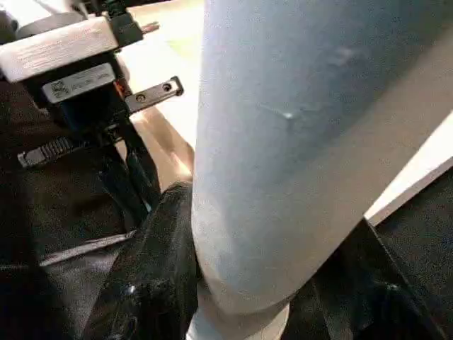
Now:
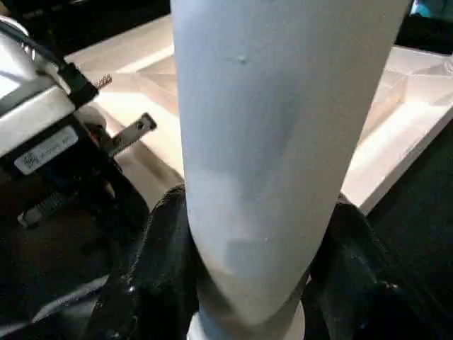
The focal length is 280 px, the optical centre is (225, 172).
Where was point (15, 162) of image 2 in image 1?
[44, 87]
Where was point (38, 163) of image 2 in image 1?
[67, 95]
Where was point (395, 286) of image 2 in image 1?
on the gripper
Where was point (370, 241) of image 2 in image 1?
on the gripper
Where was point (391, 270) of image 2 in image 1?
on the gripper
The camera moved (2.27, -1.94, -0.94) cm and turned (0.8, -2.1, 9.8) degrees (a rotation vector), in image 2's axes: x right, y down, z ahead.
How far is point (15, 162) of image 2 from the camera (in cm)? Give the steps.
In image 1: (44, 87)
Lens distortion: small
With the camera's turn undone = (44, 87) rotated by (-0.8, 2.1, -9.8) degrees = (48, 123)
Shift in y = 123 - 162 = -39 px
Pixels from centre = 123 - 172 = -49 px
Depth = (focal length × move down - pixels from centre × move ahead) / shift = (280 × (-1.94) - (-49) × (-0.94)) / (-39) = (-543.2 - 46.06) / (-39) = -589.26 / (-39) = 15.1 cm
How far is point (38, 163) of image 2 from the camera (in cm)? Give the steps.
In image 1: (67, 95)
Lens distortion: small
With the camera's turn undone = (67, 95) rotated by (-0.8, 2.1, -9.8) degrees = (71, 127)
Shift in y = 127 - 163 = -36 px
Pixels from centre = 127 - 172 = -45 px
Depth = (focal length × move down - pixels from centre × move ahead) / shift = (280 × (-1.94) - (-45) × (-0.94)) / (-36) = (-543.2 - 42.3) / (-36) = -585.5 / (-36) = 16.3 cm
